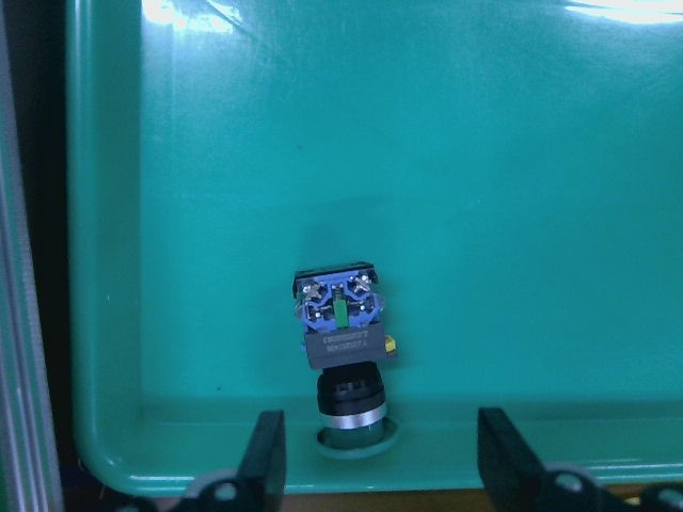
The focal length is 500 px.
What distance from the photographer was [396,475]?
0.706 ft

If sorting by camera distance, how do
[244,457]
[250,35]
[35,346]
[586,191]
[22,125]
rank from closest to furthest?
[244,457]
[35,346]
[22,125]
[250,35]
[586,191]

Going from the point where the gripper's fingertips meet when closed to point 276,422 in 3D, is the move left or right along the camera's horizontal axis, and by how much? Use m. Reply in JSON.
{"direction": "left", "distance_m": 0.030}

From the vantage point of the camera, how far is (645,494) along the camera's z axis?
0.103m

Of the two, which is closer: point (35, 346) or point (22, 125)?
point (35, 346)

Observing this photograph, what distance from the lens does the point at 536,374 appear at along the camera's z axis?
0.240 m

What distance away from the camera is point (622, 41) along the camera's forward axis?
22.9 cm

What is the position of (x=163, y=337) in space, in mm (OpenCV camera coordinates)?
(-80, 36, 221)

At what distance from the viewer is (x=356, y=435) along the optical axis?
208mm

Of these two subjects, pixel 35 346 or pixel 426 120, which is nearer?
pixel 35 346

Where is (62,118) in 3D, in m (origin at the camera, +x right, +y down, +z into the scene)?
(-0.118, -0.058, 0.208)

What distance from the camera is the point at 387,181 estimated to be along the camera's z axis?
0.225 m

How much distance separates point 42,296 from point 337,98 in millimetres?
147

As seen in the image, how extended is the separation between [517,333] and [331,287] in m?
0.098

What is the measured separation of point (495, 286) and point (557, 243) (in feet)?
0.118

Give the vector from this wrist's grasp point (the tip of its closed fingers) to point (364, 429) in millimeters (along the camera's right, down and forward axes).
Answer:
(-3, 15, 47)

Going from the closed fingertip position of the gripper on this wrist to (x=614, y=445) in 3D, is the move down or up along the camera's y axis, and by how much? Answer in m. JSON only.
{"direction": "down", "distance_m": 0.032}

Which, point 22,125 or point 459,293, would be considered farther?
point 459,293

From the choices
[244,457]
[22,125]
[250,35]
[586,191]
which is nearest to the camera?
[244,457]

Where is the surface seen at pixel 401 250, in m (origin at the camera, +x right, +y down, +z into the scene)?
(0.027, -0.003, 0.229)

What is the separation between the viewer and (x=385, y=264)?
9.03 inches

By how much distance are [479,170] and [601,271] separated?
78 millimetres

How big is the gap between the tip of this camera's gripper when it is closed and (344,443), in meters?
0.055

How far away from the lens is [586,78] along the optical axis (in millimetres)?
229

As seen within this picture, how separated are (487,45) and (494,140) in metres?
0.042

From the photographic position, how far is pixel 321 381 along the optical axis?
20.9 cm

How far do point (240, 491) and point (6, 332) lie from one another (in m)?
0.101
